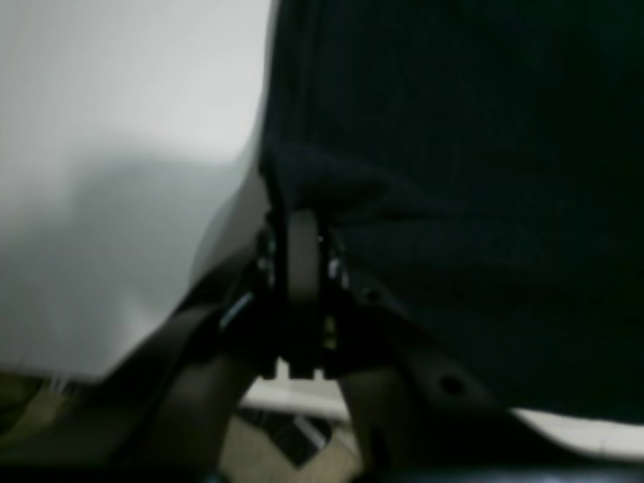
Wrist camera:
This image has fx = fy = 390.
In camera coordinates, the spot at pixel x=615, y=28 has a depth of 19.5 cm.
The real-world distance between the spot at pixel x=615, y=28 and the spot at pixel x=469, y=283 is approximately 14.7 cm.
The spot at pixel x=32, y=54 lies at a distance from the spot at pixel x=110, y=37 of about 3.9 cm.
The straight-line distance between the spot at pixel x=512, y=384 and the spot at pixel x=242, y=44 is 18.8 cm.
